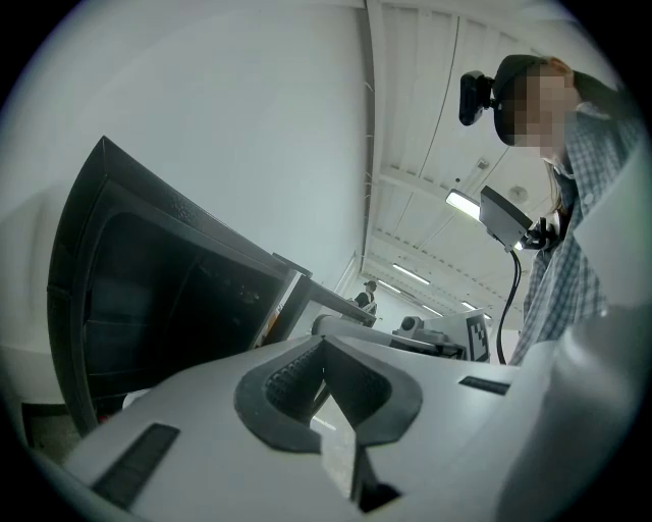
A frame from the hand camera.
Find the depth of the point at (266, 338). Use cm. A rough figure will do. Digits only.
32
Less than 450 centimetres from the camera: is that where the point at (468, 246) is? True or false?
True.
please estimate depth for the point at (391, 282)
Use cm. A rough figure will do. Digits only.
444
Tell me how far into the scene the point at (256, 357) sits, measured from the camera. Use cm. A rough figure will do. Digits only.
7
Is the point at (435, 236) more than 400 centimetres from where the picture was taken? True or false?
False.
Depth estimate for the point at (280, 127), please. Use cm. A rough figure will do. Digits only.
62
